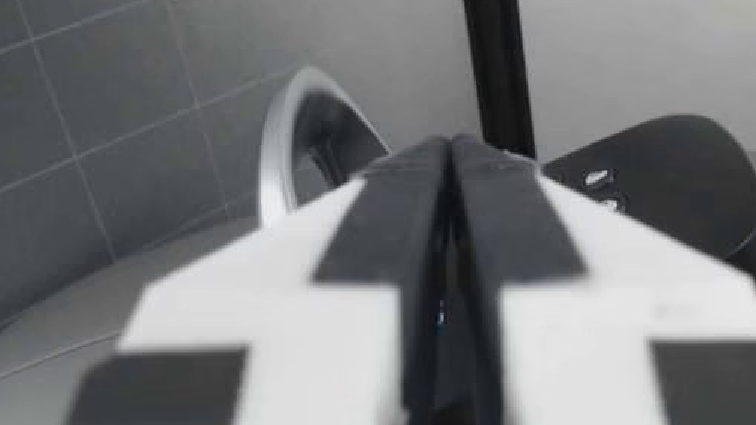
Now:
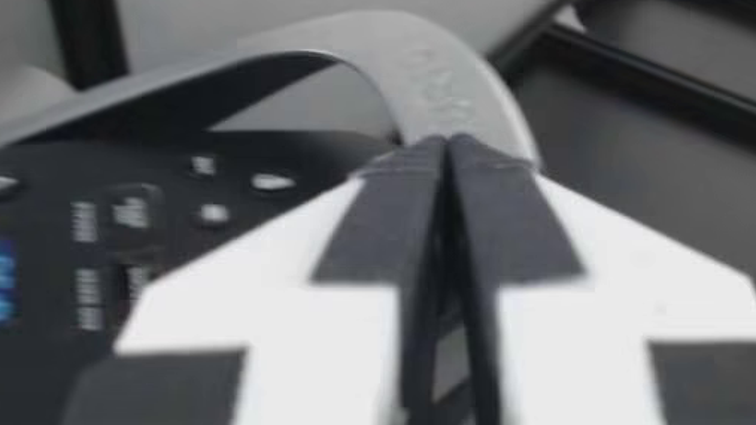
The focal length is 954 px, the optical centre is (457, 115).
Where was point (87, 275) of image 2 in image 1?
hidden
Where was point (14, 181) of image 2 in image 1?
hidden
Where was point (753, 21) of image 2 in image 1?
out of view
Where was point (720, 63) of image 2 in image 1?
out of view
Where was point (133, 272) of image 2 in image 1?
hidden
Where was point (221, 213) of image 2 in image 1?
hidden
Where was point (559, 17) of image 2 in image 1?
out of view
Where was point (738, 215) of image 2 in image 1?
out of view
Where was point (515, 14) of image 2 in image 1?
out of view
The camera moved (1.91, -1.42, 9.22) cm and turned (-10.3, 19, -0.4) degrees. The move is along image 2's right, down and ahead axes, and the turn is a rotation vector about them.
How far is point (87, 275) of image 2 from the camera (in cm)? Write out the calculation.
Same point in image 1: hidden, so can't triangulate
Depth ≈ 17.3 cm
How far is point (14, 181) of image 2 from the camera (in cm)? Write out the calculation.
Same point in image 1: hidden, so can't triangulate
Depth ≈ 18.9 cm
